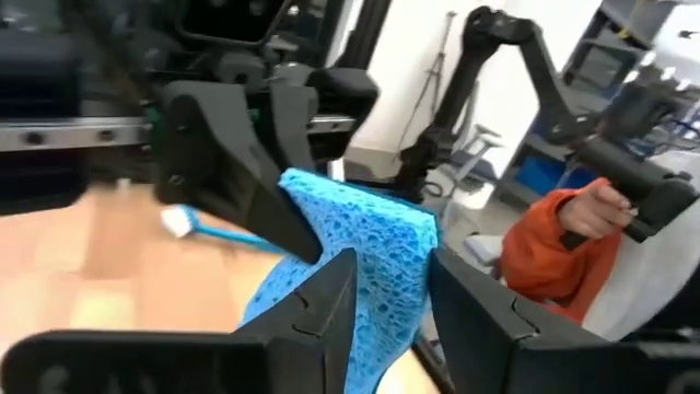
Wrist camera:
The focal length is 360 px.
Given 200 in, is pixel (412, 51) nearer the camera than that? yes
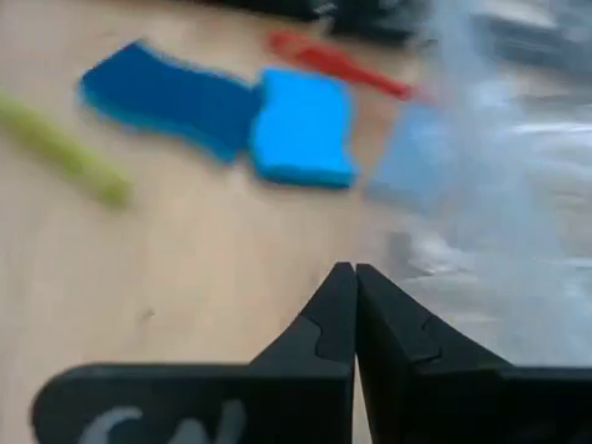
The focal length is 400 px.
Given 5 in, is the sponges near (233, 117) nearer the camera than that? no
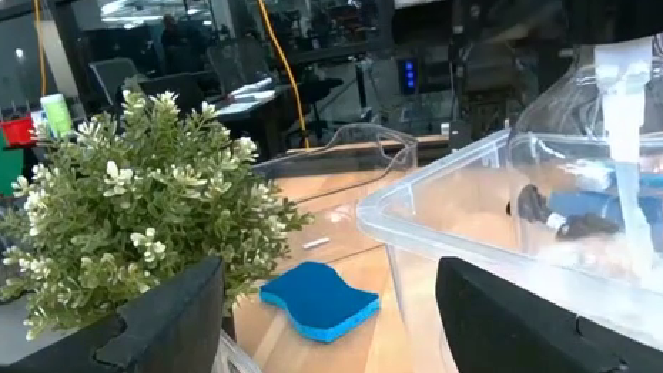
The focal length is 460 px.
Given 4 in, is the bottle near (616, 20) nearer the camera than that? no
